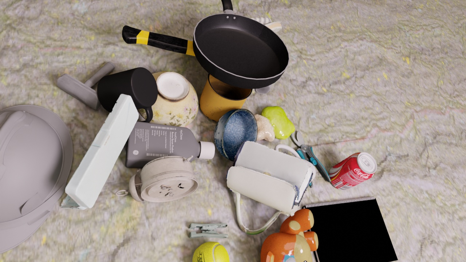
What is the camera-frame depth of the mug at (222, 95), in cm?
75.8
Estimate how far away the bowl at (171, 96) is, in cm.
72.5
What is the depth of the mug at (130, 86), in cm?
66.8
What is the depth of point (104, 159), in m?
0.546
